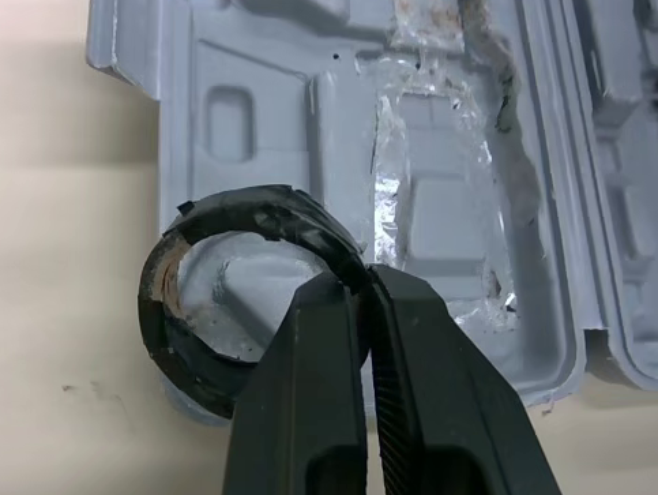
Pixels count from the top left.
<question>Check: the spot at pixel (335, 90) nearer than 6 centimetres to camera?
A. Yes
B. No</question>
<answer>B.</answer>
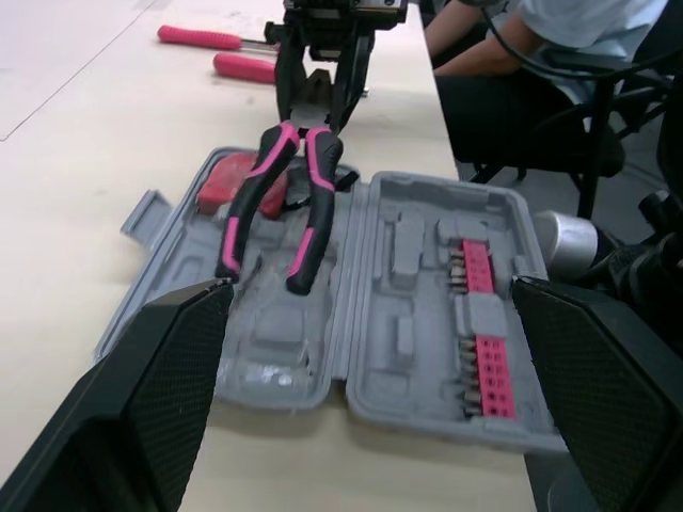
<question>Check: the spot at pixel (447, 493) nearer than 40 centimetres to camera?
A. Yes
B. No</question>
<answer>A.</answer>
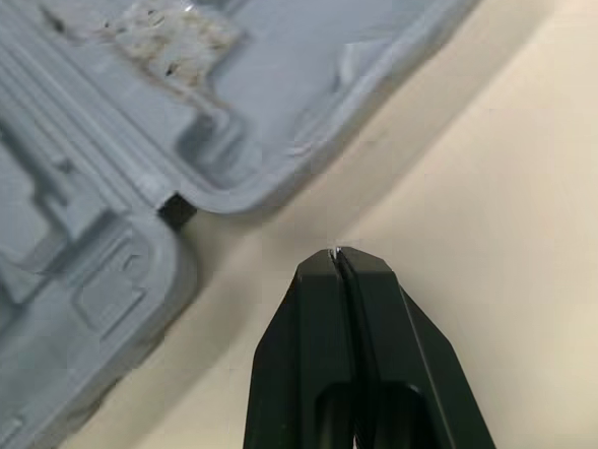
<question>Check: the spot at pixel (443, 350) nearer than 16 centimetres to camera?
A. Yes
B. No</question>
<answer>A.</answer>
